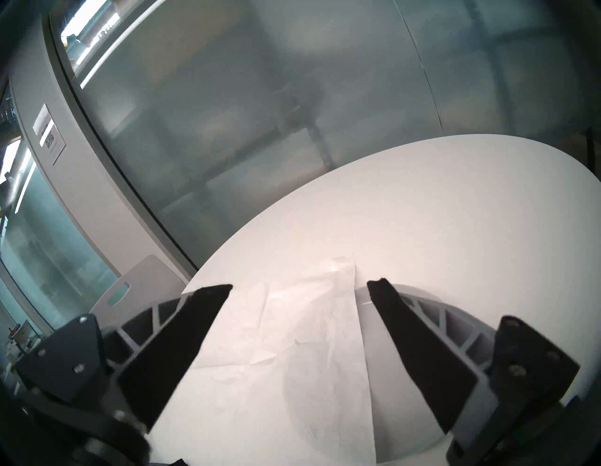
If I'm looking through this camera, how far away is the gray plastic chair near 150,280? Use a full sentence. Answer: The camera is separated from the gray plastic chair near 150,280 by 957 millimetres.
